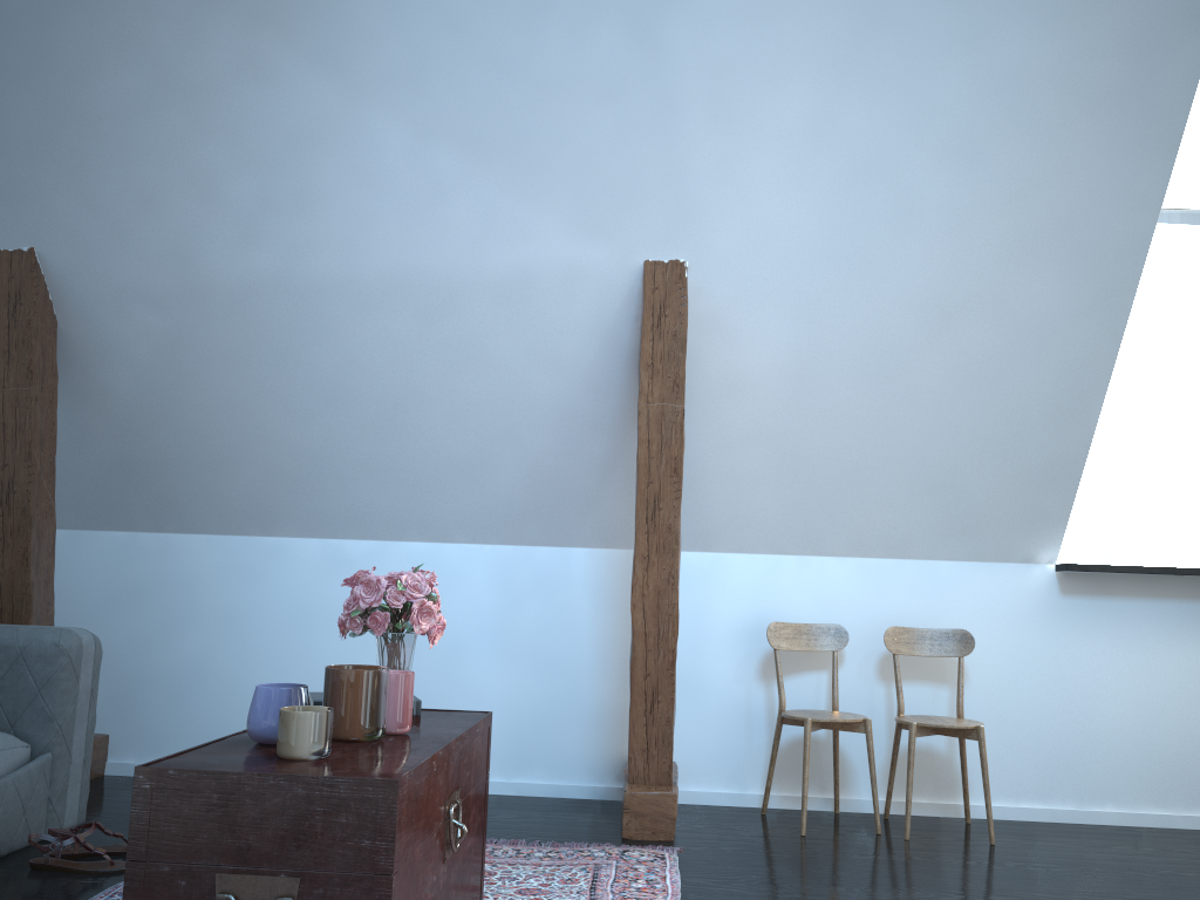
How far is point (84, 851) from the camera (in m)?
2.73
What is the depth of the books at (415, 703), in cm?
245.2
